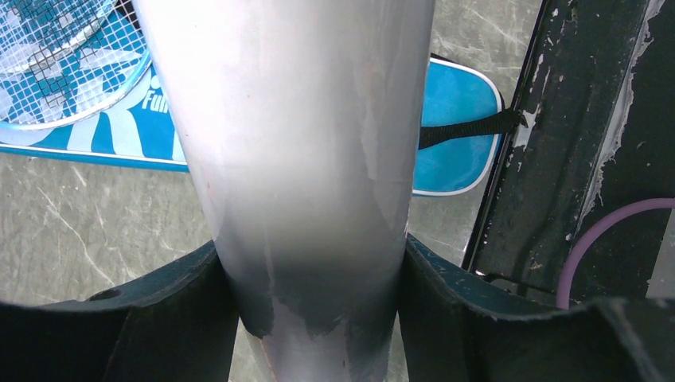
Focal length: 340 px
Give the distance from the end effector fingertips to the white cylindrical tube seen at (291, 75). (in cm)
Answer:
9.9 cm
